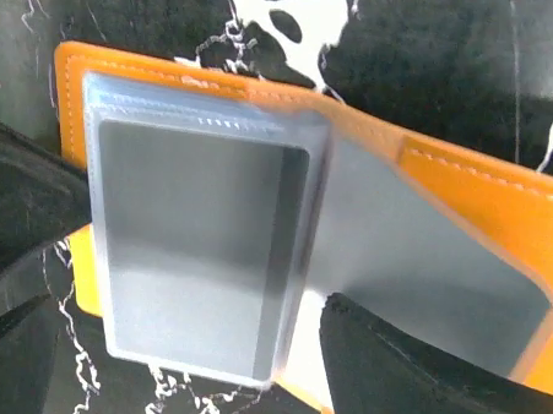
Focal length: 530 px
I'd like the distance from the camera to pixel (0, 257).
About 135 millimetres
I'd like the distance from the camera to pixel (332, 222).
About 140 millimetres
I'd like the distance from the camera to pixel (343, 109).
About 136 millimetres
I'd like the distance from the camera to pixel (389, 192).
About 131 millimetres
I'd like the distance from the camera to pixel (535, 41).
About 119 millimetres
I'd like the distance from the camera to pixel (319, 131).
About 130 millimetres
